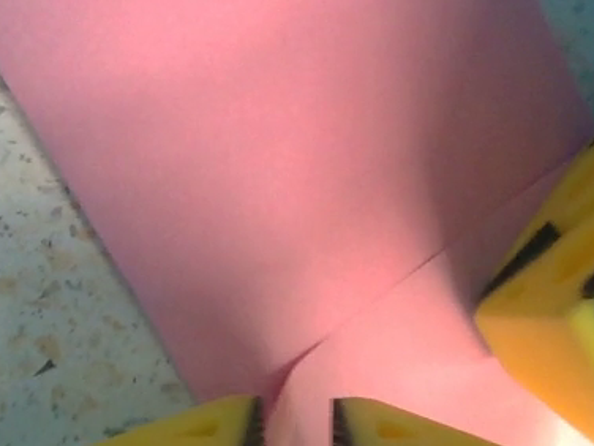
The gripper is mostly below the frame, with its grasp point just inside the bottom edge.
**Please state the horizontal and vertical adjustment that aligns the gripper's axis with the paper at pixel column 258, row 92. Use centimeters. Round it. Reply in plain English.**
Slide 1 cm left and 4 cm up.

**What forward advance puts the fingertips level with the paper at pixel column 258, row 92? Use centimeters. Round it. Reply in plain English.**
Around 3 cm forward.

